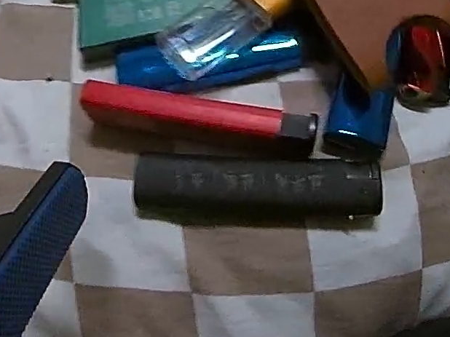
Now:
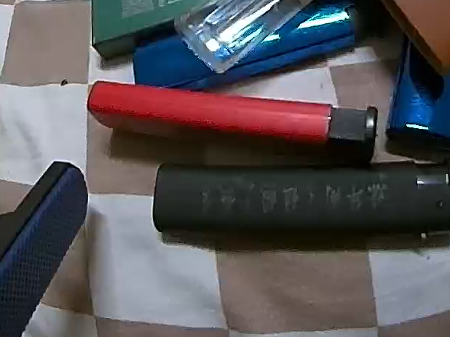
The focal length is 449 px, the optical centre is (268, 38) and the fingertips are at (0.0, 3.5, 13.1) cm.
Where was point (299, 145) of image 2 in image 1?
[255, 140]
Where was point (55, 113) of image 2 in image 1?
[41, 105]
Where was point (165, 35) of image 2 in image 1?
[145, 45]
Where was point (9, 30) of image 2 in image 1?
out of view
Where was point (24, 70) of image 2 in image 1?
[10, 65]
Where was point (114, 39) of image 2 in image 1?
[100, 45]
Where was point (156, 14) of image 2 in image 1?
[137, 27]
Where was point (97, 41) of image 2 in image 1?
[85, 46]
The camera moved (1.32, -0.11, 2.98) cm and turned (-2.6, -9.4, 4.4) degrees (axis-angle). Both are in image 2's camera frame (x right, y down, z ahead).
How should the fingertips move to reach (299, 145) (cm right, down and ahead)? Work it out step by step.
Same point in image 1: (255, 140)
Lens distortion: small
Without the rotation = (255, 140) rotated by (2.6, 9.4, -4.4) degrees = (336, 118)
Shift in x = 336 − 299 = 37 px
Pixels from centre = 336 − 268 = 68 px
Depth = (focal length × move right − pixels from centre × move ahead) / shift = (449 × 1.32 − 68 × 2.98) / 37 = (592.68 − 202.64) / 37 = 390.04 / 37 = 10.5 cm
Right of the camera = (x − centre x) × depth / focal length = (299 − 268) × 10.5 / 449 = 0.7 cm
Down from the camera = (y − centre y) × depth / focal length = (145 − 38) × 10.5 / 449 = 2.5 cm
From the fingertips = (right, down, depth) − fingertips = (0.7, 2.5, 10.5) − (0.0, 3.5, 13.1) = (0.7, -1.0, -2.6) cm
Would the fingertips close on that exact spot? maybe
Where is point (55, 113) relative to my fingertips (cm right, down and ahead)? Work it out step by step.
Same point in image 1: (41, 105)
Lens distortion: large, but it mostly cancels out here
Without the rotation = (41, 105) rotated by (2.6, 9.4, -4.4) degrees = (133, 94)
Shift in x = 133 − 55 = 78 px
Pixels from centre = 133 − 268 = -135 px
Depth = (focal length × move right − pixels from centre × move ahead) / shift = (449 × 1.32 − (-135) × 2.98) / 78 = (592.68 − (-402.3)) / 78 = 994.98 / 78 = 12.8 cm
Right of the camera ≈ -6.7 cm
Down from the camera ≈ 2.3 cm
From the fingertips = (right, down, depth) − fingertips = (-6.7, 2.3, 12.8) − (0.0, 3.5, 13.1) = (-6.7, -1.2, -0.3) cm
Would the fingertips close on that exact spot? no
